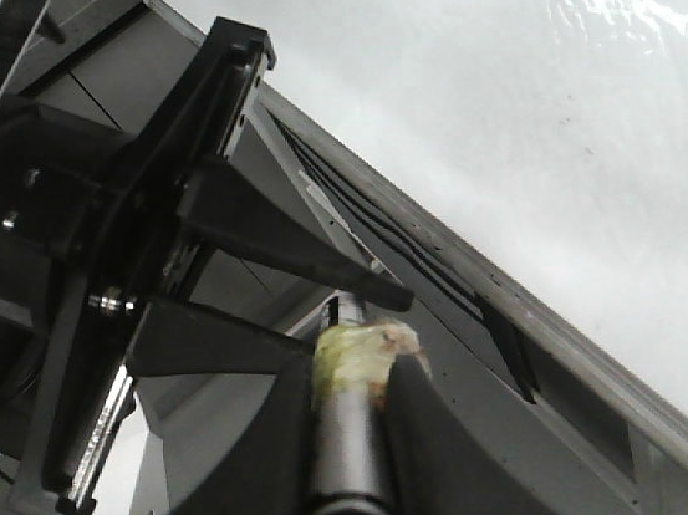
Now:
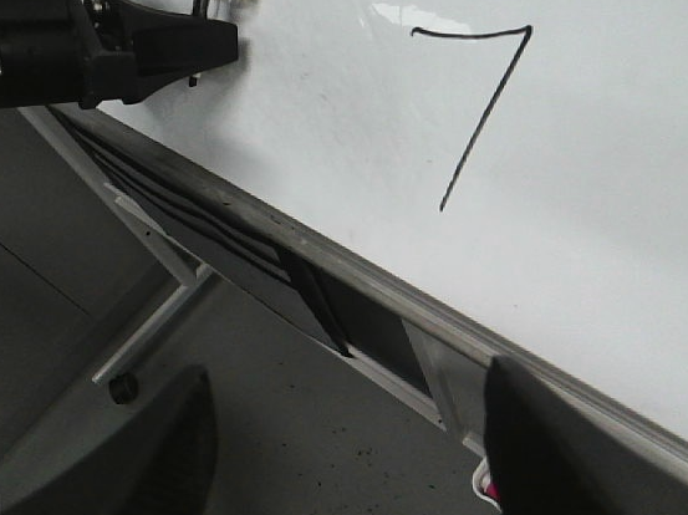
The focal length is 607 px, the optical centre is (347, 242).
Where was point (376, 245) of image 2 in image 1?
[632, 347]
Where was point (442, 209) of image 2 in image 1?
out of view
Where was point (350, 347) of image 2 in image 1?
[535, 395]
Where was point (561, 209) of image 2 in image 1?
out of view
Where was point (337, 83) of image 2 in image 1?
[612, 137]
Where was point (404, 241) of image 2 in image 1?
[679, 355]
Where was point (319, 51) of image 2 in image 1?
[592, 93]
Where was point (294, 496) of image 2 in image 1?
out of view
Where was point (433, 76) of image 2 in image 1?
out of view
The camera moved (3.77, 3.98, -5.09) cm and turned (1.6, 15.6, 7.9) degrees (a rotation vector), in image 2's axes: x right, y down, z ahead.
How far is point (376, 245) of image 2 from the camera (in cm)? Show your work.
Same point in image 1: (632, 347)
Lens distortion: small
With the camera's turn undone = (632, 347) rotated by (-1.6, -15.6, -7.9) degrees = (462, 329)
Parallax in x = 462 − 376 = 86 px
Pixels from centre = 462 − 347 = 115 px
Depth = (focal length × move right − pixels from centre × move ahead) / parallax = (607 × 3.77 − 115 × (-5.09)) / 86 = (2288.39 − (-585.35)) / 86 = 2873.74 / 86 = 33.4 cm
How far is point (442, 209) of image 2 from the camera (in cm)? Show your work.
Same point in image 1: out of view, so can't triangulate
Depth ≈ 30.9 cm
